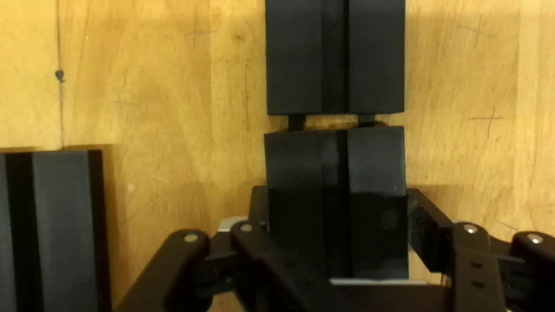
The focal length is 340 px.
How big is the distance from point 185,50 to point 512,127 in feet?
0.553

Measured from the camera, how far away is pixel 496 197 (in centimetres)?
17.5

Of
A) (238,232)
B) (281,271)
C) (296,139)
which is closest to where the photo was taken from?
(281,271)

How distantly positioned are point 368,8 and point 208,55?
7.8cm

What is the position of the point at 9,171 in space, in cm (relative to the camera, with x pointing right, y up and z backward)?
(-12.6, -0.7, -15.9)

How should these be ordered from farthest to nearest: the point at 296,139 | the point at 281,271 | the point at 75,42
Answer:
1. the point at 75,42
2. the point at 296,139
3. the point at 281,271

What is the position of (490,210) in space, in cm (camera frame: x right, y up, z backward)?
(10.9, -2.8, -17.6)

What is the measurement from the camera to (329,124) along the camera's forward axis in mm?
172

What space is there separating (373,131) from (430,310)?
80mm

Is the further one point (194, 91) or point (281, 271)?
point (194, 91)

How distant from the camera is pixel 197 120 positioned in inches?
6.76

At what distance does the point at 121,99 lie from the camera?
0.171m

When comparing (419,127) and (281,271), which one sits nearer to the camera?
(281,271)

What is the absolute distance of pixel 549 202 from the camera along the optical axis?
17.6 centimetres

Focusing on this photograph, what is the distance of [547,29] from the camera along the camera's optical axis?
0.171 m

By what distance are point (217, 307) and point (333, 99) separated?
12.2 centimetres

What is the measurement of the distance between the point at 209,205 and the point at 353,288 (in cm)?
10.9

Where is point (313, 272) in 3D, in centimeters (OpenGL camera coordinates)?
(0.9, -3.0, -8.9)

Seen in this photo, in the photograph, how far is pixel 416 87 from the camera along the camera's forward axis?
6.77 inches

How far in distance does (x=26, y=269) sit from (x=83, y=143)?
2.60 inches

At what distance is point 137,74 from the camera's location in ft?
0.559

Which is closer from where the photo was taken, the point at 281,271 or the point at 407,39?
the point at 281,271

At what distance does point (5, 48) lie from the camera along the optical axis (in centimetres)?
16.9
